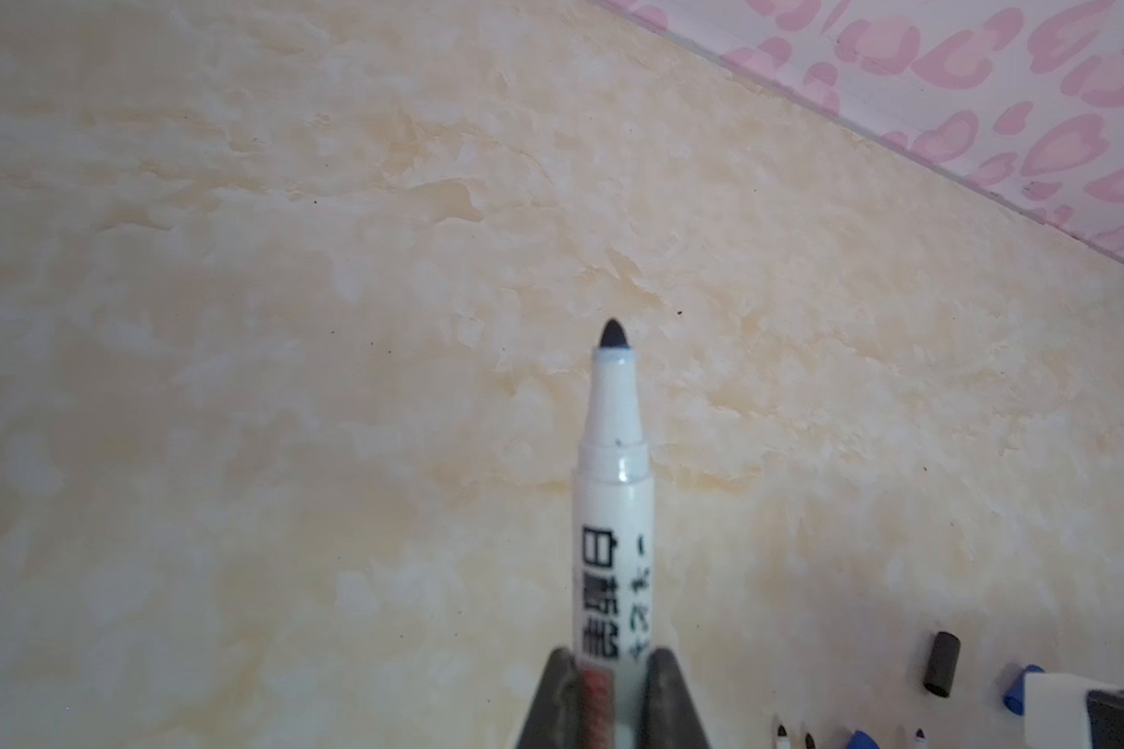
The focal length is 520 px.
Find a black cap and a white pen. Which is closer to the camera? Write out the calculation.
Black cap: pixel (947, 645), depth ≈ 32.8 cm
White pen: pixel (614, 476), depth ≈ 8.1 cm
Compare the depths: 8.1 < 32.8
Closer to the camera: white pen
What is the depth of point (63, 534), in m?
0.200
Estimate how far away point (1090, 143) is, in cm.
54.2
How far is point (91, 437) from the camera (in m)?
0.213
